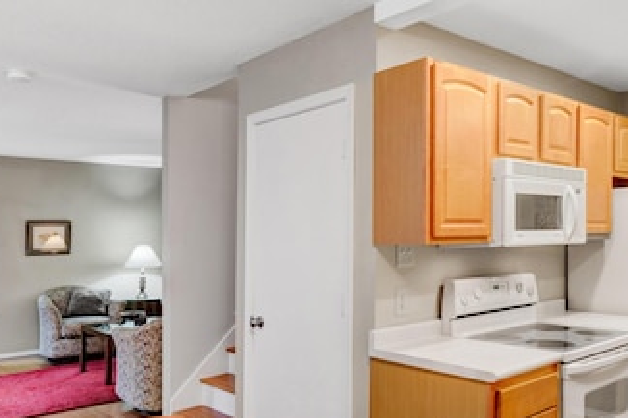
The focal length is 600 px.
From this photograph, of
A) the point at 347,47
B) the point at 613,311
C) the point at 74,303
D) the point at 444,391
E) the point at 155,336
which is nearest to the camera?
the point at 444,391

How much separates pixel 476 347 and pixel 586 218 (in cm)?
115

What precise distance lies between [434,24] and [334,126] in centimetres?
67

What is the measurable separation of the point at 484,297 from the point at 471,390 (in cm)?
86

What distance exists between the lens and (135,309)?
6.72m

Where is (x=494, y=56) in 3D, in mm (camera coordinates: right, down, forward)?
(946, -793, 3166)

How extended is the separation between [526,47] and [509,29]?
0.31 meters

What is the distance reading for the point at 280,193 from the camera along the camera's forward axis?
3040 mm

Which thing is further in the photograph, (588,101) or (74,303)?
(74,303)

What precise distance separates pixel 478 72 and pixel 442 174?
0.74m

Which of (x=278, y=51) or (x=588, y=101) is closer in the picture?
(x=278, y=51)

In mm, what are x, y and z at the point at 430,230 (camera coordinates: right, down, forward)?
(466, 87, 2375)

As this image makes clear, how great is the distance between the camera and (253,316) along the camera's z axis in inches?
125

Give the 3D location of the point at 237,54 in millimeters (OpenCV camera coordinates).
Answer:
(-403, -814, 3241)

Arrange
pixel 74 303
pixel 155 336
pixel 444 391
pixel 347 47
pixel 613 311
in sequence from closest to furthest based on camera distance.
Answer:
pixel 444 391, pixel 347 47, pixel 613 311, pixel 155 336, pixel 74 303

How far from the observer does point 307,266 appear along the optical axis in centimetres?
286

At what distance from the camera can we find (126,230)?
26.0 feet

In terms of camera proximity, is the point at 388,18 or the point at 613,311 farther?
the point at 613,311

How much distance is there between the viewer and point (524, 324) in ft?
10.5

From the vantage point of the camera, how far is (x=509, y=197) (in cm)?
260

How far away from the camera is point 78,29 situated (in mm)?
2883

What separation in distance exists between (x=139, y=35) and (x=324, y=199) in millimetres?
1205

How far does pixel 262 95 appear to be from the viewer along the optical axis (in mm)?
3201
